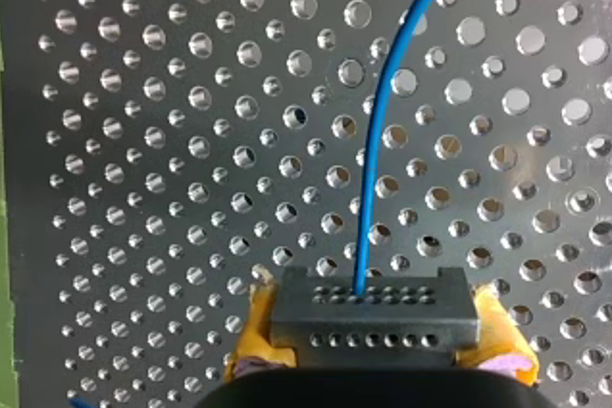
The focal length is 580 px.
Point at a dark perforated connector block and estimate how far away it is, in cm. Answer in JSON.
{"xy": [399, 326], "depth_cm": 11.7}
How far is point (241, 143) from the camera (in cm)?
23.3
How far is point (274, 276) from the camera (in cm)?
25.1
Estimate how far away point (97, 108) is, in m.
0.244
